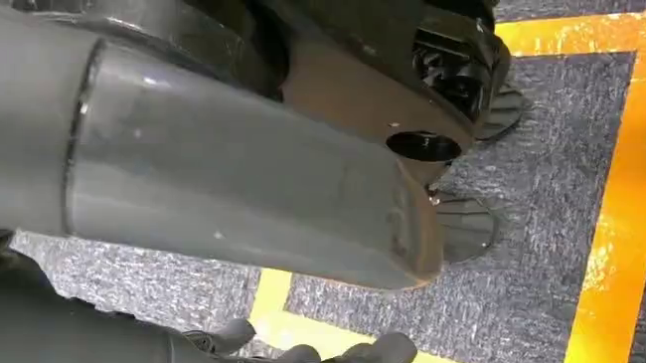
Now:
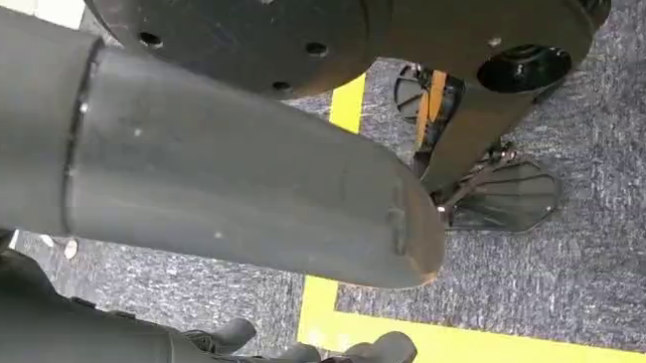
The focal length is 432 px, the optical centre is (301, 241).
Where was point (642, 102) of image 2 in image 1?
[580, 159]
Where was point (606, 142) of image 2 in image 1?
[544, 191]
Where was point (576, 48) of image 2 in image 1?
[461, 139]
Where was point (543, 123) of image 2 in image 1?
[493, 163]
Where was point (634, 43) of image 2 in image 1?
[582, 101]
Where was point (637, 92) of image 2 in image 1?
[577, 149]
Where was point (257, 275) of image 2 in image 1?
[218, 267]
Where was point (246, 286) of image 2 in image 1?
[206, 276]
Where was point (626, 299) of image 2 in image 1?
[536, 337]
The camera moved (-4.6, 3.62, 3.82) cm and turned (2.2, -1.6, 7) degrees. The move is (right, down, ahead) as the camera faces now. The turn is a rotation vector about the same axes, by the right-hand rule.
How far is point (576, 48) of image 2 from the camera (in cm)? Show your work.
Match in image 1: (461, 139)
Lens distortion: small
With the camera's turn undone = (461, 139) rotated by (-2.2, 1.6, -7) degrees = (461, 136)
Disparity in x = 461 - 576 = -115 px
Pixels from centre = 461 - 301 = 160 px
Depth = (focal length * move right - pixels from centre * move ahead) / disparity = (432 * (-4.6) - 160 * 3.82) / (-115) = (-1987.2 - 611.2) / (-115) = -2598.4 / (-115) = 22.6 cm
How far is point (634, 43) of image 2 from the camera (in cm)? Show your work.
Match in image 1: (582, 101)
Lens distortion: small
With the camera's turn undone = (582, 101) rotated by (-2.2, 1.6, -7) degrees = (577, 83)
Disparity in x = 577 - 634 = -57 px
Pixels from centre = 577 - 301 = 276 px
Depth = (focal length * move right - pixels from centre * move ahead) / disparity = (432 * (-4.6) - 276 * 3.82) / (-57) = (-1987.2 - 1054.32) / (-57) = -3041.52 / (-57) = 53.4 cm
